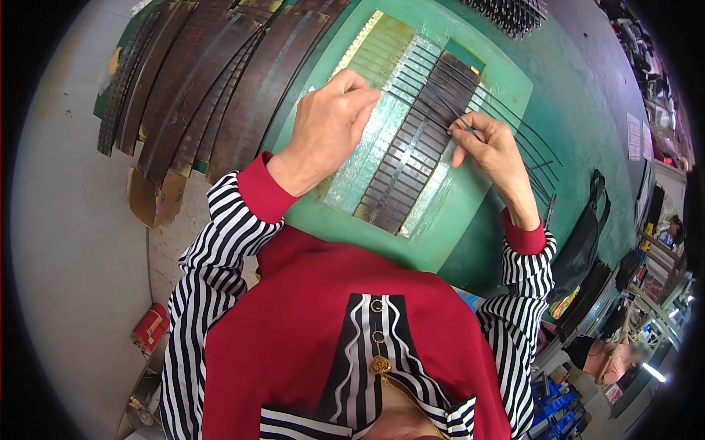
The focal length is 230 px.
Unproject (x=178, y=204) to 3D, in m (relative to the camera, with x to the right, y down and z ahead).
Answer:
(-0.947, -0.090, 0.918)

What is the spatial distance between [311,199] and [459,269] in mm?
270

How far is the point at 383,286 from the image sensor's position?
213mm

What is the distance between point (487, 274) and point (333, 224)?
29.8 centimetres

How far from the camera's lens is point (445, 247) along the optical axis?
0.33 metres

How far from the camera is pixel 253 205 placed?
0.693ft

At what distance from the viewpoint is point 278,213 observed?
23.1 centimetres

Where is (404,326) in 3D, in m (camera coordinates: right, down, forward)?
(0.045, 0.101, 0.199)

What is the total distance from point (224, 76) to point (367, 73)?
7.07 inches

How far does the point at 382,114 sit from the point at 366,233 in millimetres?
159

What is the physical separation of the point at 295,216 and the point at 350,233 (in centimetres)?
7.8

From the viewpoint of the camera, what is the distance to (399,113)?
25.6 cm

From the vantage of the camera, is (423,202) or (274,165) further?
(423,202)

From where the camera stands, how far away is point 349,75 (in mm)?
190

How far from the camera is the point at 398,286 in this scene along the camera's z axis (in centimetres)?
21.8

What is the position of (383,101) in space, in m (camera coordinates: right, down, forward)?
(0.033, -0.149, 0.250)

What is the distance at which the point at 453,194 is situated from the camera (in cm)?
30.3

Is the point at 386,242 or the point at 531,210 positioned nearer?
the point at 531,210

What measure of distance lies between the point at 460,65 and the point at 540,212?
308mm

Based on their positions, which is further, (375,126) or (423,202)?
(423,202)

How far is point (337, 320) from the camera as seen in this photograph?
18.0 cm
